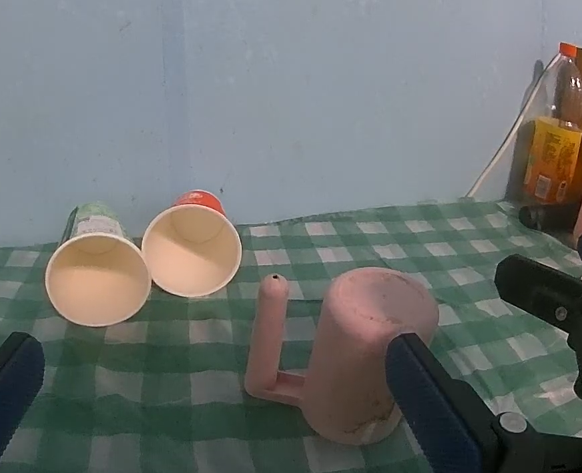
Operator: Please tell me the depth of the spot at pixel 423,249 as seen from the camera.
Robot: 47.6 centimeters
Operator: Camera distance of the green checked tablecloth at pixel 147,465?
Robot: 21.1 centimeters
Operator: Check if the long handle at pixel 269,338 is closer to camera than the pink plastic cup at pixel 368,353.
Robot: No
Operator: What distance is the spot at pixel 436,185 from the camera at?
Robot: 57.5 centimeters
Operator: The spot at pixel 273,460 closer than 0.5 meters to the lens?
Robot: Yes
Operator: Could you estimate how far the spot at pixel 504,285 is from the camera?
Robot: 14.8 centimeters
